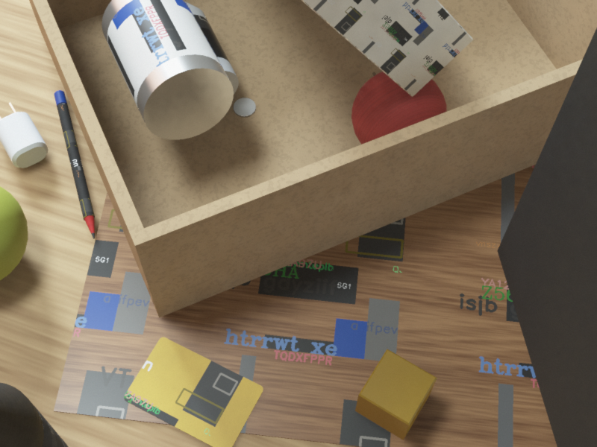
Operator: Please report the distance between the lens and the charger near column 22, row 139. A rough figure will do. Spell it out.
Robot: seven hundred thirty-two millimetres
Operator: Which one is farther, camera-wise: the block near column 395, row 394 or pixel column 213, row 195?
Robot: pixel column 213, row 195
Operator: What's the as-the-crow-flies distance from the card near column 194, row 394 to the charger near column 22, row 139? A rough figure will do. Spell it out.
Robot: two hundred forty-eight millimetres
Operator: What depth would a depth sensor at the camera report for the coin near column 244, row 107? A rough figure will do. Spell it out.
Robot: seven hundred seventy-one millimetres
